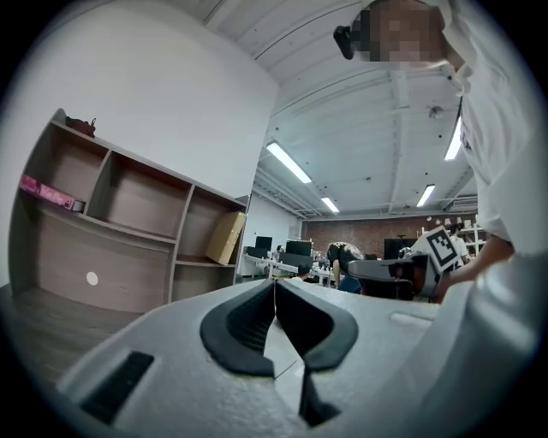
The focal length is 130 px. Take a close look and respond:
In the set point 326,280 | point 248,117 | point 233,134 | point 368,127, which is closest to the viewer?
point 233,134

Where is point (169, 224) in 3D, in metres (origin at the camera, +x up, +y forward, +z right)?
(-0.033, 0.443, -0.427)

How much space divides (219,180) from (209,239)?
0.990ft

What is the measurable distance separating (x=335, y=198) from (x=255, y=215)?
2.66 metres

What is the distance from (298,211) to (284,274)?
268.9cm

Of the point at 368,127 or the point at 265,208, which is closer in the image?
the point at 368,127

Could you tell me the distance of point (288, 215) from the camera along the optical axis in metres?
5.34

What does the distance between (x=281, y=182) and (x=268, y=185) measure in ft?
1.66

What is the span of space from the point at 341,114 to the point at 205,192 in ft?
6.62

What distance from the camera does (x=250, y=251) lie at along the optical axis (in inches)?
138.98

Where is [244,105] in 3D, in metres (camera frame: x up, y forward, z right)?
(0.801, 0.749, -0.216)

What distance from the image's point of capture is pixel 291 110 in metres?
1.50

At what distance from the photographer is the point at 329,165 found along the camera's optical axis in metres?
2.52

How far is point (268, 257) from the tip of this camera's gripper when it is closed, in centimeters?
321.1

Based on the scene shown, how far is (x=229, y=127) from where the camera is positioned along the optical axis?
0.67 m

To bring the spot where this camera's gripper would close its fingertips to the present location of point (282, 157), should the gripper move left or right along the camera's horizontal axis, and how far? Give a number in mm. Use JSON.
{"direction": "right", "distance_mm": 123}

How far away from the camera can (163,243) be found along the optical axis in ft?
1.35

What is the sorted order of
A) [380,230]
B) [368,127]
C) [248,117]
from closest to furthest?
[248,117] < [368,127] < [380,230]

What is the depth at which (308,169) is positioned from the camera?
9.202ft

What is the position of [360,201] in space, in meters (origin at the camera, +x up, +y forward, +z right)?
(0.500, 3.801, 2.822)

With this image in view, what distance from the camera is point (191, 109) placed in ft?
1.58

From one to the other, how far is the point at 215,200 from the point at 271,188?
3.54 metres

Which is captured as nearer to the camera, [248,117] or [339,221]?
[248,117]

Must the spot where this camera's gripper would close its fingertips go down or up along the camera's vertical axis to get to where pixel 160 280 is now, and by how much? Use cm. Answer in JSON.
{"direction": "down", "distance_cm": 20.6}

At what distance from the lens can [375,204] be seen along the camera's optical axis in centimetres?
358.5

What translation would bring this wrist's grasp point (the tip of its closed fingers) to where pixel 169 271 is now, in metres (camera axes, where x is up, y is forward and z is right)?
(-0.135, 0.240, -0.364)
